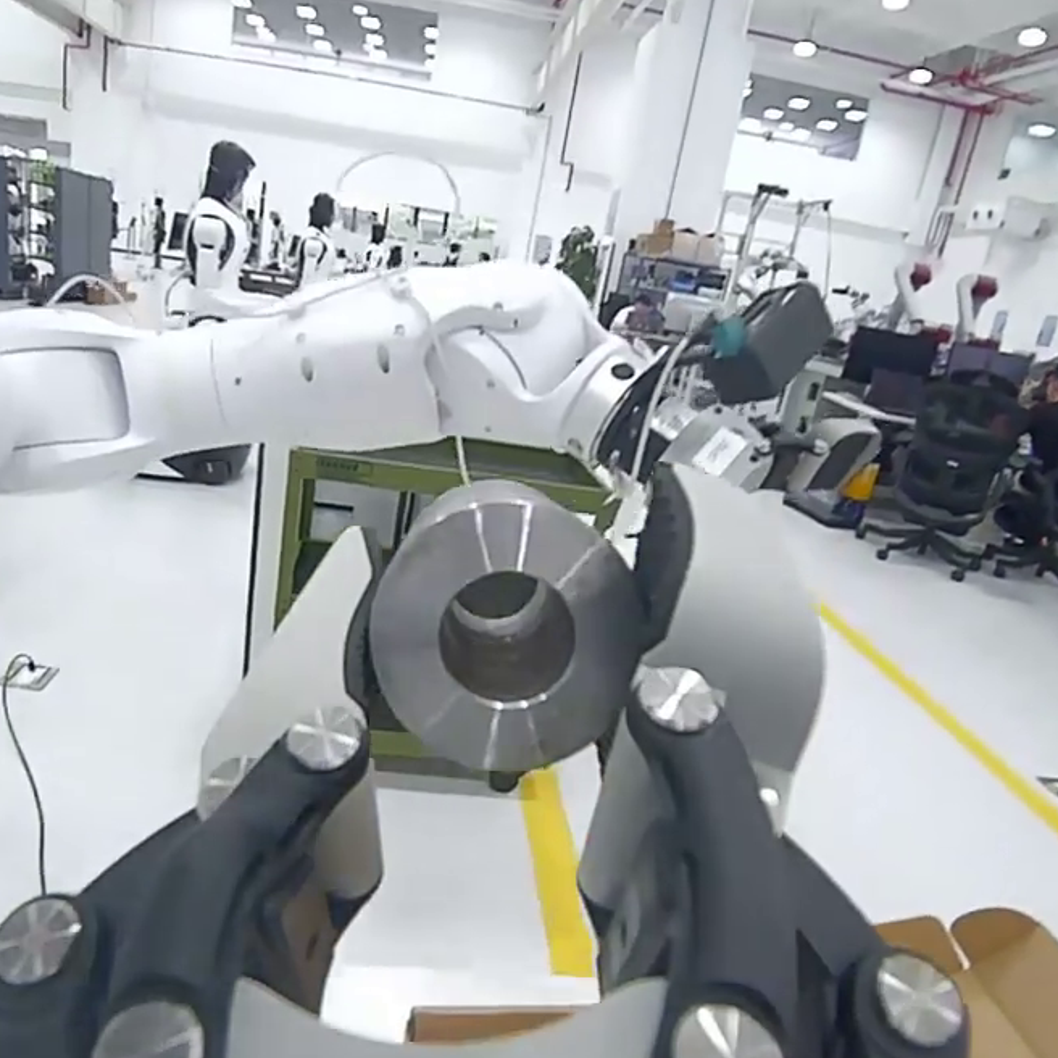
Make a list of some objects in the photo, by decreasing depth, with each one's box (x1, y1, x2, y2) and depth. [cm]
1. black computer monitor: [840, 327, 939, 385]; 387.4 cm
2. black computer monitor: [864, 369, 926, 418]; 368.4 cm
3. black computer monitor: [945, 344, 997, 379]; 339.1 cm
4. black office chair: [858, 382, 1026, 581]; 327.6 cm

